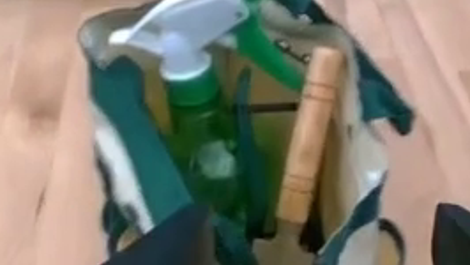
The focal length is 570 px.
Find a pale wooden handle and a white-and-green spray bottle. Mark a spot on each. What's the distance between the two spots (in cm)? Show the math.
Pale wooden handle: pixel (320, 83), depth ≈ 29.3 cm
White-and-green spray bottle: pixel (205, 16), depth ≈ 28.1 cm
Difference across the image ≈ 6.5 cm
Depth difference = 29.3 - 28.1 = 1.2 cm
Distance = √(difference across the image² + depth difference²) = √(6.5² + 1.2²) = 6.6 cm
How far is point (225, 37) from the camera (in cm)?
29.2
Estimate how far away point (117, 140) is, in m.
0.278
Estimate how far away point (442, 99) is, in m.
0.464
